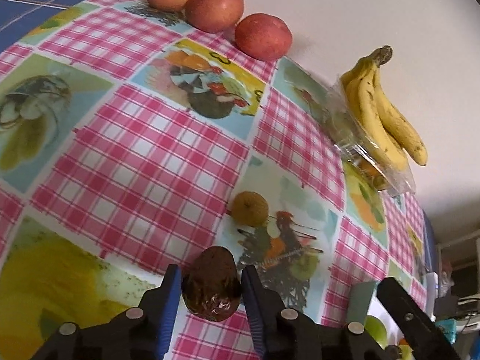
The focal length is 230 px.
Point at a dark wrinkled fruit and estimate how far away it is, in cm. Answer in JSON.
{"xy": [212, 288], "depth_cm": 11.3}
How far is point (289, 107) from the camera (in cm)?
24.2
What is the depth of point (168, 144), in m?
0.162
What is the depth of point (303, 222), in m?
0.191
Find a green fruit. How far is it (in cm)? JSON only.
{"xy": [374, 326], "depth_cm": 15.4}
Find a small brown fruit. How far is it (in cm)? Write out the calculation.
Pixel: (249, 206)
Endpoints: (232, 205), (268, 212)
Span in pixels = sqrt((268 - 232)**2 + (212 - 205)**2) = 37 px
Physical span ~ 2.6 cm
Depth = focal length * physical span / span in pixels = 230 * 2.6 / 37 = 16.2 cm
